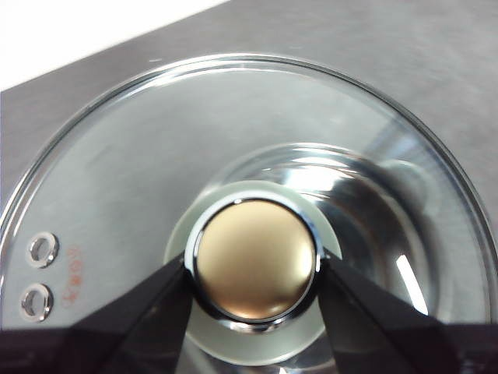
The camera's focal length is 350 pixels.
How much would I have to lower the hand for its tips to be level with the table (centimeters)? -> About 32.1 cm
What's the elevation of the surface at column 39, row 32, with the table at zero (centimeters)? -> About 8.1 cm
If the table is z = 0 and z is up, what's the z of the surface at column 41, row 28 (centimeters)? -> About 8.5 cm
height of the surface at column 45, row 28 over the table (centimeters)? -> About 8.3 cm
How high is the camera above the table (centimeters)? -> About 45.5 cm
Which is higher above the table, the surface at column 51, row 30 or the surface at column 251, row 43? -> The surface at column 51, row 30
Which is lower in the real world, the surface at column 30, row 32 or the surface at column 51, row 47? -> The surface at column 51, row 47
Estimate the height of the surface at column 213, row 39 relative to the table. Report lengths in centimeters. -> About 0.0 cm
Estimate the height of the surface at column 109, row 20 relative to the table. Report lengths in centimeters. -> About 5.4 cm
